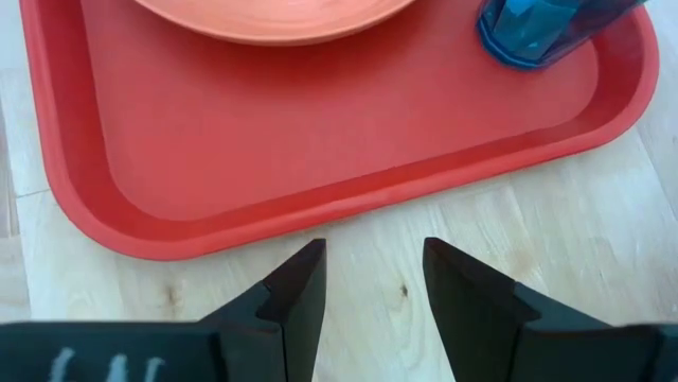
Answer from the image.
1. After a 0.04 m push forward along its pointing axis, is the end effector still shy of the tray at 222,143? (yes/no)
Yes.
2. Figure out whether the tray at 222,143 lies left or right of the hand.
left
